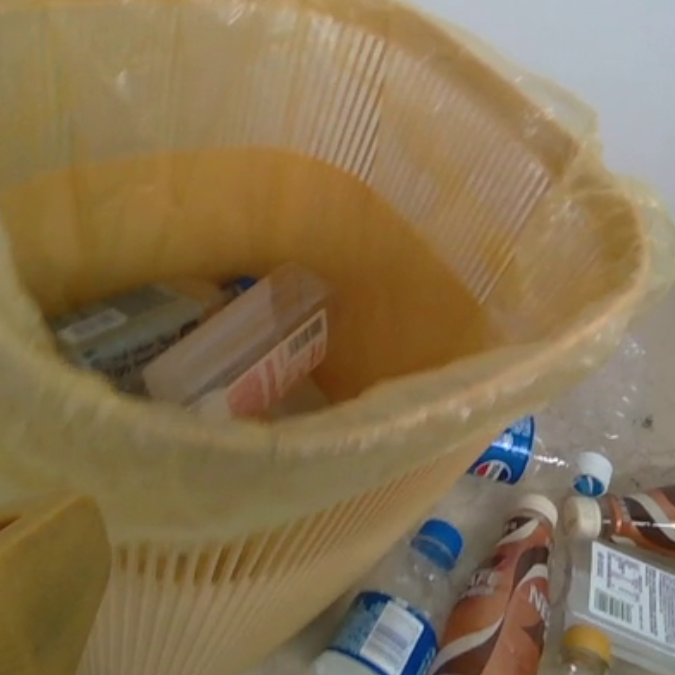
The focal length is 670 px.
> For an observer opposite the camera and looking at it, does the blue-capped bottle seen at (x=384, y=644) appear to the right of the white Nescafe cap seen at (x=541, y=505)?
Yes.
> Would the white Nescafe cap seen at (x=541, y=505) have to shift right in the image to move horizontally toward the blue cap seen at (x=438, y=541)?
No.
